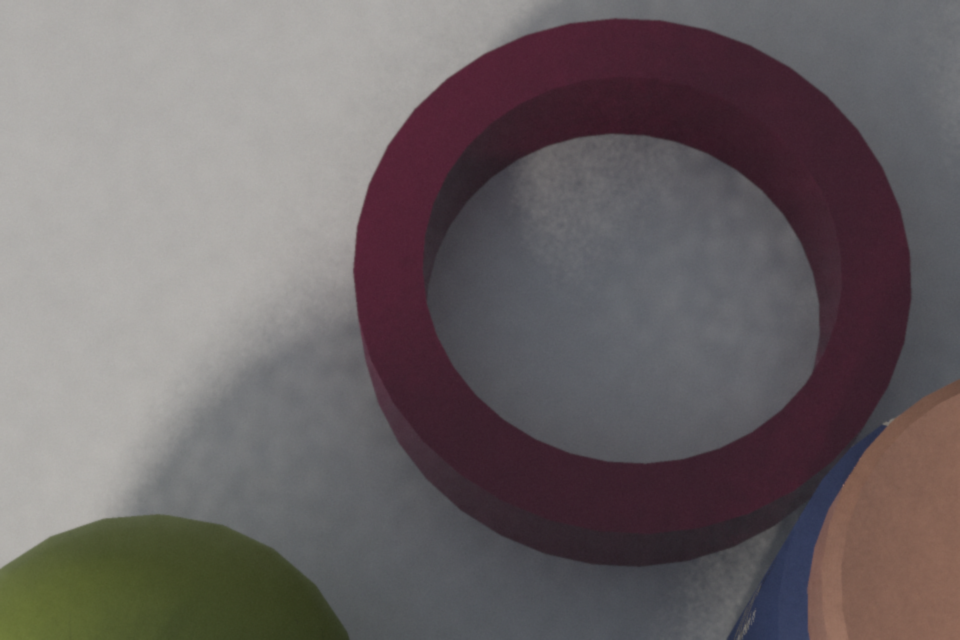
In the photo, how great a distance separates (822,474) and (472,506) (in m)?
0.06

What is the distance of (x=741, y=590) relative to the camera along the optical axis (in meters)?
0.34

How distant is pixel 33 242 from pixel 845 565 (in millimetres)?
198

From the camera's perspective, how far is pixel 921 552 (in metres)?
0.23

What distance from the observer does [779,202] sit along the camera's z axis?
368 mm

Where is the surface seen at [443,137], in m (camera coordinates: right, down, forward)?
(-0.007, -0.034, 0.350)

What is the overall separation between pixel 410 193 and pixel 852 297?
8.2 centimetres

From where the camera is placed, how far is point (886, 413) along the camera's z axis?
1.166 ft

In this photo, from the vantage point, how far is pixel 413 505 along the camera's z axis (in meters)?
0.35

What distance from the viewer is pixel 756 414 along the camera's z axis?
0.35 metres

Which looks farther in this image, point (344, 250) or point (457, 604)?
point (344, 250)

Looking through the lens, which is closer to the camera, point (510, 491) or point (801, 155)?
point (510, 491)

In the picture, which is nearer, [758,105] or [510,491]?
[510,491]

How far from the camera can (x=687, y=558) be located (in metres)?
0.34

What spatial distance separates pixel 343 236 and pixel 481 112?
0.04 meters

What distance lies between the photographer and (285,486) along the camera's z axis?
0.35 metres

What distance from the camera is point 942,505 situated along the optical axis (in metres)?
0.23

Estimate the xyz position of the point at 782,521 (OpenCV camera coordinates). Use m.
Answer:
(0.056, 0.037, 0.348)

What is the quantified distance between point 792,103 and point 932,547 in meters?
0.14

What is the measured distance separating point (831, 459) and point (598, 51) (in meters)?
0.09

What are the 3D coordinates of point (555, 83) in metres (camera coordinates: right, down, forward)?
(0.014, -0.045, 0.354)
